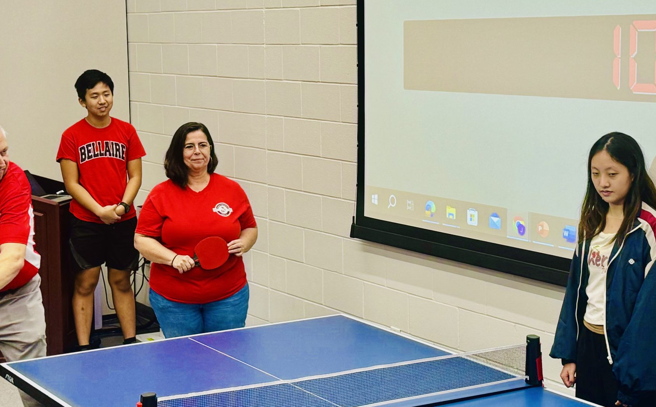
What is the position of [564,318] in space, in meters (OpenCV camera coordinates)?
(0.83, 0.41, 3.24)

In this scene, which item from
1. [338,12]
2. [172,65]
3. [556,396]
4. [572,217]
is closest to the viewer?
[556,396]

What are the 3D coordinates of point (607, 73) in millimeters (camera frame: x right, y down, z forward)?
(1035, -482, 3417)

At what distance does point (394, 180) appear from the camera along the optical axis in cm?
456

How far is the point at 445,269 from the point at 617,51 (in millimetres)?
1388

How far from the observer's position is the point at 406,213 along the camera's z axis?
177 inches

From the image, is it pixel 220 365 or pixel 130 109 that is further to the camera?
pixel 130 109

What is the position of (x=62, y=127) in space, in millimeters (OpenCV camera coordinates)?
(-1860, -529, 6650)

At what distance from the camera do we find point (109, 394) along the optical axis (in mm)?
3021

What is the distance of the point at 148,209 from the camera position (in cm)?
429

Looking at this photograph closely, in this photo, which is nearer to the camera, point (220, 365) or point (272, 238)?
point (220, 365)

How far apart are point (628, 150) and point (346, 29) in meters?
2.10

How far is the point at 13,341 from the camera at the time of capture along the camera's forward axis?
3648 millimetres

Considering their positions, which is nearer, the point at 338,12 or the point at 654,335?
the point at 654,335

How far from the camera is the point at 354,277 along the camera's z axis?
4.93m

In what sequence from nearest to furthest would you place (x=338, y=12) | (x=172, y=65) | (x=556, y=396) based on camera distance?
(x=556, y=396) → (x=338, y=12) → (x=172, y=65)

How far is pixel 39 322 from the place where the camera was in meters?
3.71

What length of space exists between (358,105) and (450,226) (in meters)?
0.89

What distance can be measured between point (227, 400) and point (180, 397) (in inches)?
6.9

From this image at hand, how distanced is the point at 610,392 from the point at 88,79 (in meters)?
3.66

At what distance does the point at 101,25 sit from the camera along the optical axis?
673 centimetres

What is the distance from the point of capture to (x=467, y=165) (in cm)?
410

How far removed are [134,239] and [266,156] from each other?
107 centimetres
